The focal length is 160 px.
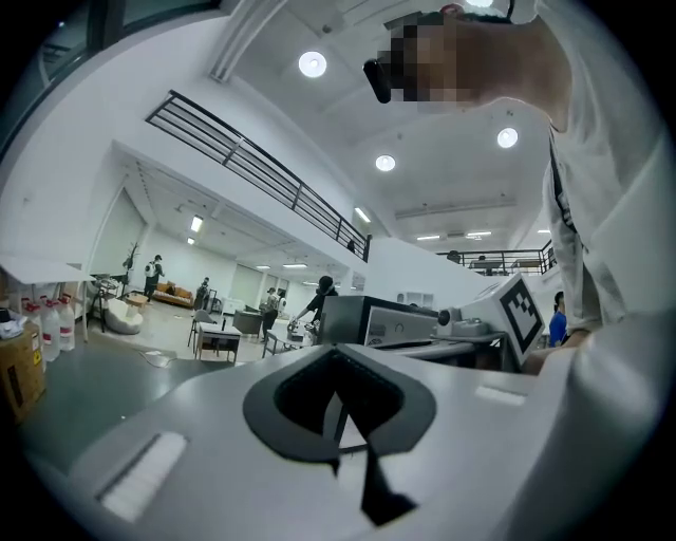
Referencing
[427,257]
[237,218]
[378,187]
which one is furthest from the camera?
[378,187]

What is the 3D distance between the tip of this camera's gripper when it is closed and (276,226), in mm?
2966

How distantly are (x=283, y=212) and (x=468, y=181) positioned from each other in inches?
238.68

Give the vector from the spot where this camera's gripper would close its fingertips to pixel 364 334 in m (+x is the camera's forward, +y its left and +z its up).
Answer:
(0.281, -0.075, -0.126)

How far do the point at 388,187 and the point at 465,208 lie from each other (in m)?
3.413

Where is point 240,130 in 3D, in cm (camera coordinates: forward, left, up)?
(225.2, 179.0, 260.9)

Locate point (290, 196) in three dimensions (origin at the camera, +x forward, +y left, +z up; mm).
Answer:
(3251, 918, 1517)

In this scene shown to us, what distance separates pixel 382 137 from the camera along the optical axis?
149.60 inches

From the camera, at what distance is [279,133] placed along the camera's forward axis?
2977 mm

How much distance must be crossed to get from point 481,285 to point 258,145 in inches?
236.23

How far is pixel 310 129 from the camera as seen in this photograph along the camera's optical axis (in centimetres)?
333.5

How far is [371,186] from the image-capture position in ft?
18.687

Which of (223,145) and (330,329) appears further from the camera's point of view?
(223,145)

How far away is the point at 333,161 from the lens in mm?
4146

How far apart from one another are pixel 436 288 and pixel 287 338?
12.439 feet

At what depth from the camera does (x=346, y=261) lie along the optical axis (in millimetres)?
4567

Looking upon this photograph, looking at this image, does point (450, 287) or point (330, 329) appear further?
point (450, 287)

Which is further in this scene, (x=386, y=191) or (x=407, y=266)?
(x=386, y=191)

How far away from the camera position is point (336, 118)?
347.8 centimetres

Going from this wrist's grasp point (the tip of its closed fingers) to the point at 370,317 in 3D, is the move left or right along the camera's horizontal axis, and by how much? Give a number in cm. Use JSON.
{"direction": "right", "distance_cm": 9.1}

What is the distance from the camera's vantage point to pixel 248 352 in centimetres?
316.8

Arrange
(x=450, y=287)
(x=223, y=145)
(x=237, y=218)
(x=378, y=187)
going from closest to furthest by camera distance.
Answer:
(x=223, y=145), (x=237, y=218), (x=450, y=287), (x=378, y=187)

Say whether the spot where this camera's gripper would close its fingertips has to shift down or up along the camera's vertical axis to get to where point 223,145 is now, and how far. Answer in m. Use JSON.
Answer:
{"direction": "up", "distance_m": 2.093}

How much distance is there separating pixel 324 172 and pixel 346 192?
3.841 feet

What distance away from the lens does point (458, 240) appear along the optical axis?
7060 mm

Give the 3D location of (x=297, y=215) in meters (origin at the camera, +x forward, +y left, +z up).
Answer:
(3.163, 0.740, 1.044)

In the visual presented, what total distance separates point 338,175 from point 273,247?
9.740ft
